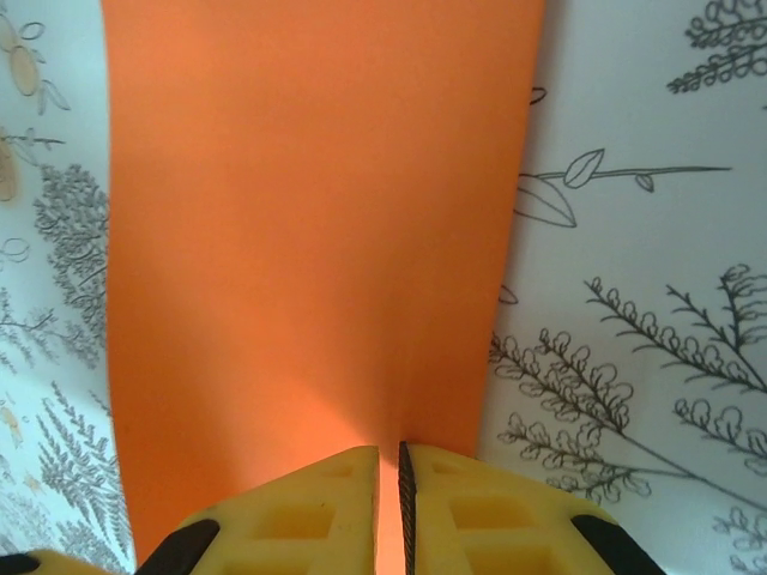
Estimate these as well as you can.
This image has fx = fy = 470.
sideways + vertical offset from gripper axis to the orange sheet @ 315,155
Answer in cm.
Move 1.4 centimetres to the left and 5.7 centimetres up.
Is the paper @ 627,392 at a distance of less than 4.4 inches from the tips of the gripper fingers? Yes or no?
Yes.
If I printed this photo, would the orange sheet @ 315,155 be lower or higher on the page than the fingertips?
In the photo, the orange sheet @ 315,155 appears higher than the fingertips.
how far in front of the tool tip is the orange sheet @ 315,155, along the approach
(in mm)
19 millimetres or so.
